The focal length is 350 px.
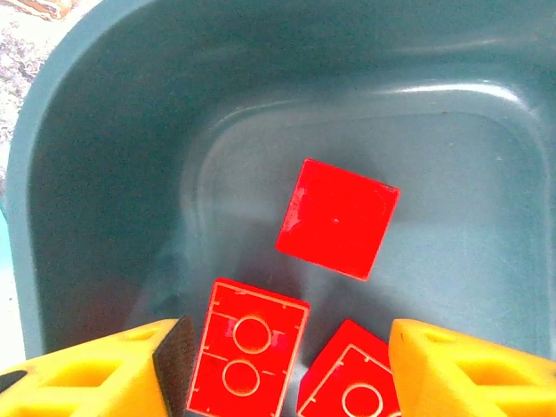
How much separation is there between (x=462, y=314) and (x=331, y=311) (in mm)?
47

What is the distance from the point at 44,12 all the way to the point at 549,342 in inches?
9.01

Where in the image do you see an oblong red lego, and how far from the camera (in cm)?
(248, 350), 11.5 cm

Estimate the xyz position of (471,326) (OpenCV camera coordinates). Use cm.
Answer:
(7.1, 4.3, 12.5)

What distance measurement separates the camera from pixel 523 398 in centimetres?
5.5

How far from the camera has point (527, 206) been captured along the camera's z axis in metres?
0.12

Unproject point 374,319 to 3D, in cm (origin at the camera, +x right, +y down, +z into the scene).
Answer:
(3.6, 4.2, 13.0)

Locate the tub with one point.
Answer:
(100, 172)

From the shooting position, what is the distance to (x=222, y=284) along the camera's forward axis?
0.374ft

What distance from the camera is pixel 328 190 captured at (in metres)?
0.11

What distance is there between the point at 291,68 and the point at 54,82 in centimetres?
6.1

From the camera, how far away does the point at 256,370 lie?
0.381 ft

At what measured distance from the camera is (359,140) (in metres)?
0.12

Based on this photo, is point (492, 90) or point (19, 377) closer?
point (19, 377)

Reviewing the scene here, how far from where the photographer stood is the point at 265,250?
0.13 metres

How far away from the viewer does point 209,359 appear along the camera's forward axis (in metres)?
0.12

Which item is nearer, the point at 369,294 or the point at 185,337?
the point at 185,337

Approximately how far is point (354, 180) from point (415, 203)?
30 mm

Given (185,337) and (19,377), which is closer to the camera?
(19,377)
